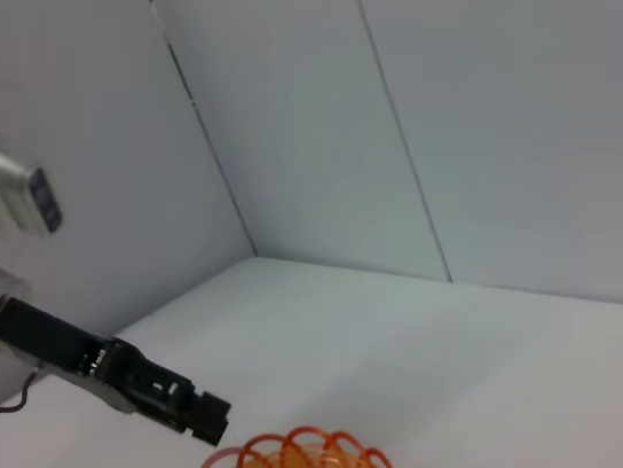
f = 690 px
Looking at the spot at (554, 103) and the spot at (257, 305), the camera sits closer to the spot at (554, 103).
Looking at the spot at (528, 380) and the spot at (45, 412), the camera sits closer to the spot at (528, 380).
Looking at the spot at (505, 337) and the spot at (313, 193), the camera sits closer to the spot at (505, 337).
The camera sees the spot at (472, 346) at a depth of 54.9 cm.
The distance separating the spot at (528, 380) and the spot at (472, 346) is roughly 7.3 cm.
